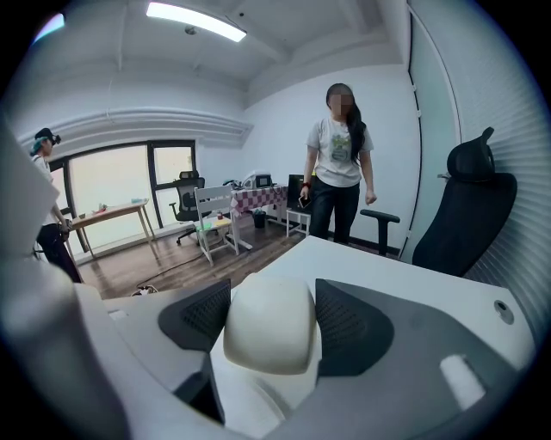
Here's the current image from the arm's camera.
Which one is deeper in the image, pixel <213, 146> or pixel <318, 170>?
pixel <213, 146>
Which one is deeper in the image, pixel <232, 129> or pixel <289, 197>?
pixel <232, 129>
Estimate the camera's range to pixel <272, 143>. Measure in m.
2.26
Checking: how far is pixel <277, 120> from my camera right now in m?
2.05
